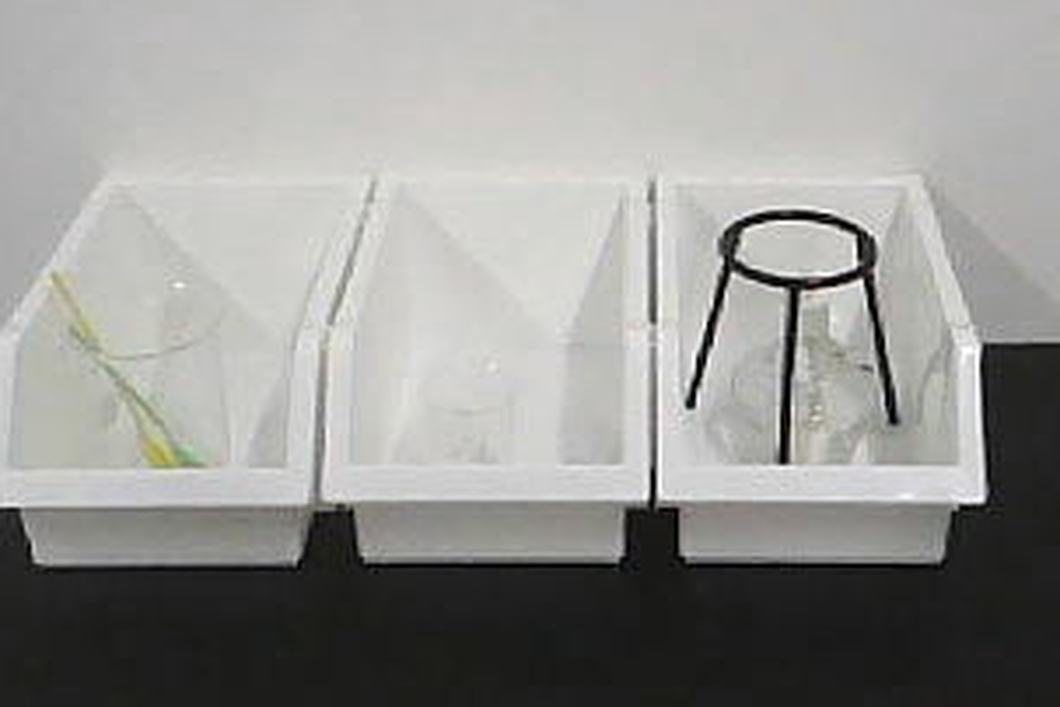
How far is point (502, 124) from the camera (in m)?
0.981
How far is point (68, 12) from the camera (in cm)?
94.7
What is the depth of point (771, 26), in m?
0.958
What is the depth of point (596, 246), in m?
0.996
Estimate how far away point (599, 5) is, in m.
0.948
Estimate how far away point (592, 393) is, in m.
0.985
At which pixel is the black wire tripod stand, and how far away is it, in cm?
(732, 229), 98.9 cm
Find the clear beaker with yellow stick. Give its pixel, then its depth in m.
(162, 372), 0.990 m
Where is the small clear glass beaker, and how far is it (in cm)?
(470, 393), 97.0 cm
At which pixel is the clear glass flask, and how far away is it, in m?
(837, 418), 0.920 m
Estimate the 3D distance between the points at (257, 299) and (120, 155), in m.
0.113
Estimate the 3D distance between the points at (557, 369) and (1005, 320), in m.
0.269
